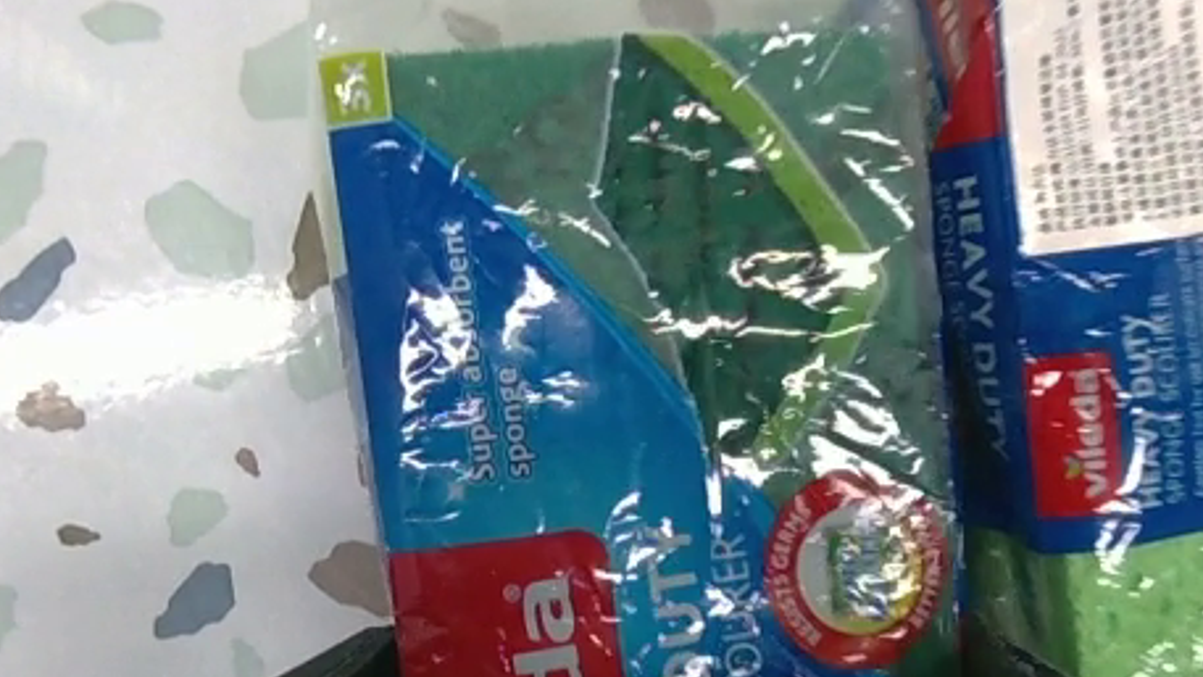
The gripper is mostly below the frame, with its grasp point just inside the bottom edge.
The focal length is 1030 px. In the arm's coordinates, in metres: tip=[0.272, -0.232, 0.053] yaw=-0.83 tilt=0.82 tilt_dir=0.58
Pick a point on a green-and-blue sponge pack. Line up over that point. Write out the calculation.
Green-and-blue sponge pack: pixel (646, 607)
Going straight down, the gripper lands at: (681, 652)
Error right in the image ~ -0.008 m
Error up in the image ~ 0.010 m
Image right, in the arm's axes = (cos(yaw), sin(yaw)) = (cos(-0.83), sin(-0.83)) = (0.675, -0.738)
Image up, in the arm's axes = (-sin(yaw), cos(yaw)) = (0.738, 0.675)
Move = error right * image right + error up * image up = -0.008 * (0.675, -0.738) + 0.010 * (0.738, 0.675) = (0.002, 0.013) m
Target = tip + move = (0.272, -0.232) + (0.002, 0.013) = (0.274, -0.219) m
Length of the move = sqrt(0.002**2 + 0.013**2) = 0.013 m
Lined up to begin with (within 0.02 m)? 0.013 < 0.02, so yes
